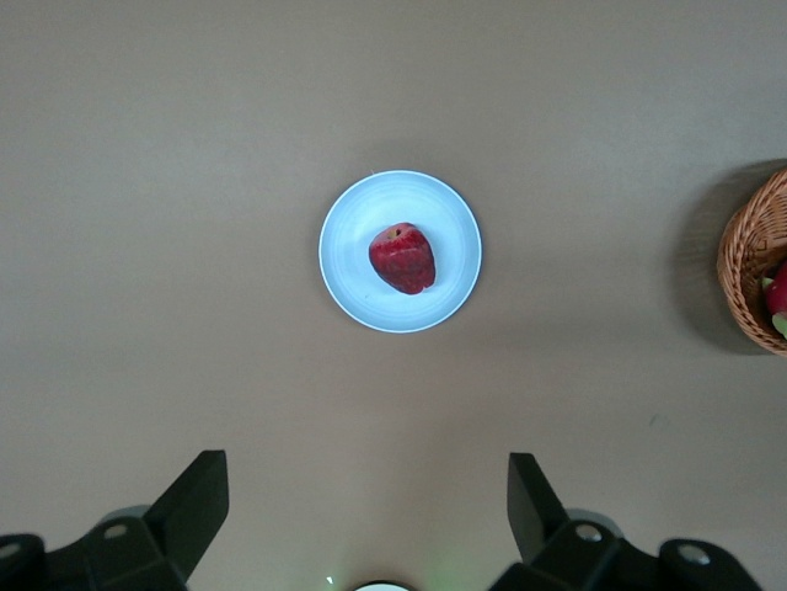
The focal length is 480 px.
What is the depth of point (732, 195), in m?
0.589
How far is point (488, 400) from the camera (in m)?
0.644
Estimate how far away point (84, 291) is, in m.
0.617
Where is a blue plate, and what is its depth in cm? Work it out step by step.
Position in the image: (352, 265)
Edge pixels: (319, 251), (482, 251)
Size in pixels = 482 - 319 = 163 px
True size: about 20.0 cm
Distance = focal length * true size / size in pixels = 480 * 20.0 / 163 = 58.9 cm
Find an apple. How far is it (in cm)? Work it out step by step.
Position in the image: (403, 257)
Edge pixels: (386, 230), (421, 289)
Size in pixels = sqrt((421 - 386)^2 + (289 - 230)^2) = 69 px
True size: about 8.0 cm
Distance = focal length * true size / size in pixels = 480 * 8.0 / 69 = 55.7 cm
